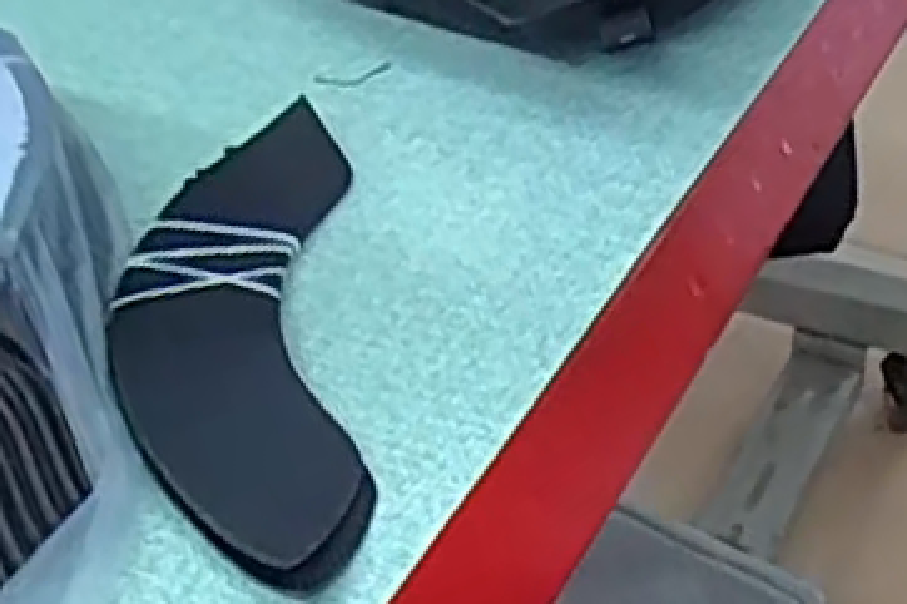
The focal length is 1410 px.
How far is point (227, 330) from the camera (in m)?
0.343
